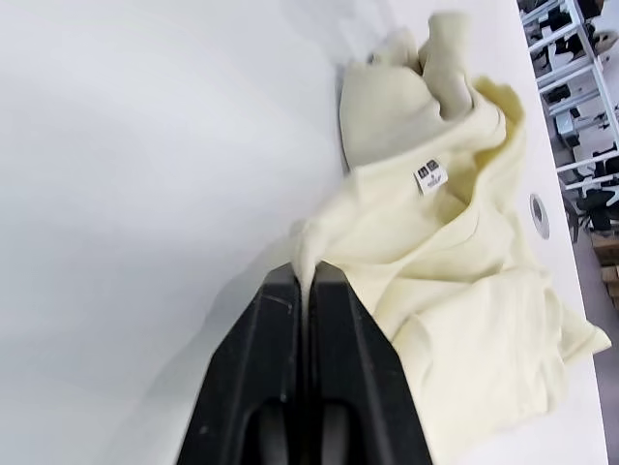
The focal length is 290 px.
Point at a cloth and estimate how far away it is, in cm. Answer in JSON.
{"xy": [439, 263], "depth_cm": 16.6}
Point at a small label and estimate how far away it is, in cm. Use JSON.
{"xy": [430, 176], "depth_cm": 15.5}
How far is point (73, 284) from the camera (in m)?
0.079
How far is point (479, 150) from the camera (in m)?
0.172
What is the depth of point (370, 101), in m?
0.147
